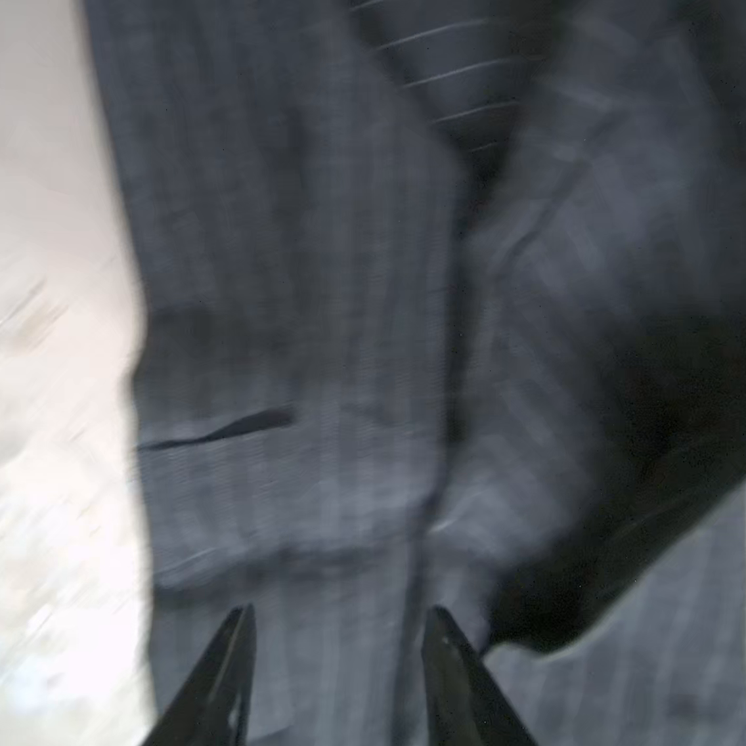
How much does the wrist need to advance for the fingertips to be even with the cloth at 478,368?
77 millimeters
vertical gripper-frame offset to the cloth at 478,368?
23 millimeters up
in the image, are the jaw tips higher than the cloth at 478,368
no
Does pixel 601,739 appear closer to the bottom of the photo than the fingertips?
yes
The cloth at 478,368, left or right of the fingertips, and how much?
51 millimeters right
